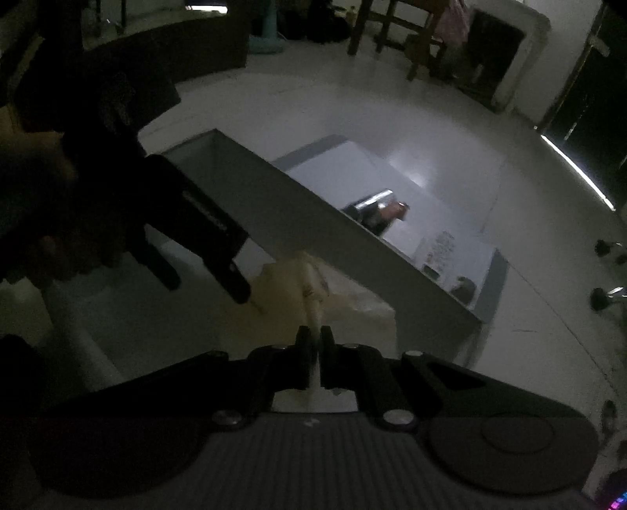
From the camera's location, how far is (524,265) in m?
0.510

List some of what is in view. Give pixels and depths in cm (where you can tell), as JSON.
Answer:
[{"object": "plastic bag", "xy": [290, 290]}, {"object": "box", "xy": [298, 196], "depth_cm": 30.6}]

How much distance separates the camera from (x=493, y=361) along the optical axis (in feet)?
1.184

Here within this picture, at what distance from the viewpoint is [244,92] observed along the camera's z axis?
66.2 cm

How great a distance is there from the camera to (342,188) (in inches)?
19.06

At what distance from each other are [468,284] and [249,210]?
0.999 ft

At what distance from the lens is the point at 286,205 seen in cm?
32.8

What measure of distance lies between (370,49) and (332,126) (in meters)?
1.230

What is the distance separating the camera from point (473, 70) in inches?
51.09

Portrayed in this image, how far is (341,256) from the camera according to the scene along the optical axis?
317mm

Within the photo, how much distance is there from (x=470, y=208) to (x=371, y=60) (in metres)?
1.057

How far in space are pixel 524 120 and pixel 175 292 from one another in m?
2.204

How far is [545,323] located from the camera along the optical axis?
0.428 metres

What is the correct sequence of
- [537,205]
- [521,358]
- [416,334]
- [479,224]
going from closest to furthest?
[416,334]
[521,358]
[479,224]
[537,205]

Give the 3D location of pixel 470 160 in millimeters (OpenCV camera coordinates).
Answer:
(464, -296, 717)

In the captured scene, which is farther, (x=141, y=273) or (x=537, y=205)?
(x=537, y=205)

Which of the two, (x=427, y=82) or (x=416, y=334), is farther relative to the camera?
(x=427, y=82)

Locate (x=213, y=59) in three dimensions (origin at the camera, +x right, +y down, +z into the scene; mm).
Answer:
(-280, -600, 677)
